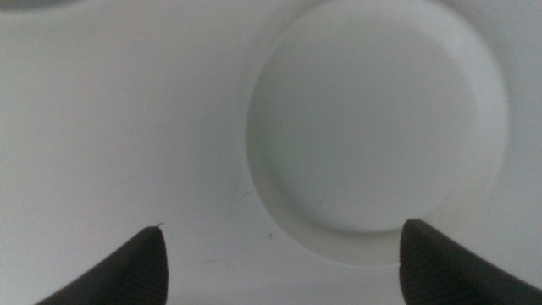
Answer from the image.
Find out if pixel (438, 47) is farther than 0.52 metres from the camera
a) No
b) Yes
a) No
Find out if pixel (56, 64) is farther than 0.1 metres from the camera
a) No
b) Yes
b) Yes
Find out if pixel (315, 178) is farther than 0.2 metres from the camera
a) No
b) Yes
b) Yes
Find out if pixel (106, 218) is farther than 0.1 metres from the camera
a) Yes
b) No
a) Yes
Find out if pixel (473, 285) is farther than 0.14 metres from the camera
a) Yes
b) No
b) No
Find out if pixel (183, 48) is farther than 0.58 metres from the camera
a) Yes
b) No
b) No
